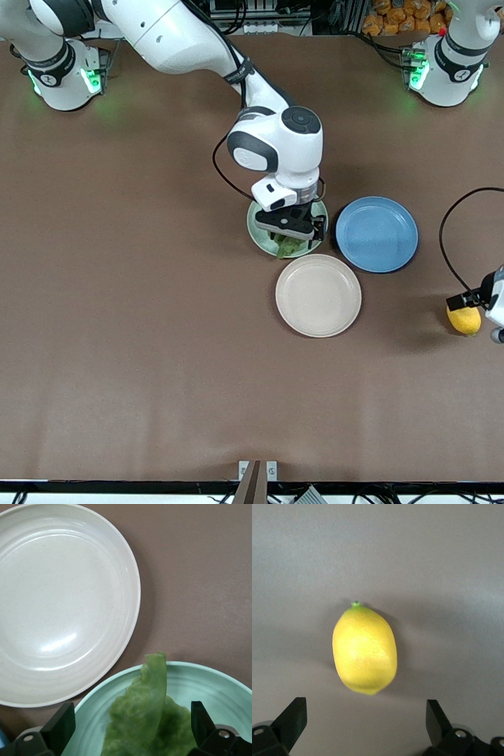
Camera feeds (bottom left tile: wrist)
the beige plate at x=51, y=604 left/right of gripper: left
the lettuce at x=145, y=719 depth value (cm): 15.7
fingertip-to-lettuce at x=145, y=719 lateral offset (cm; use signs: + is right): 1.0
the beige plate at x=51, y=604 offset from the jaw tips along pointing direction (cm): 5.5
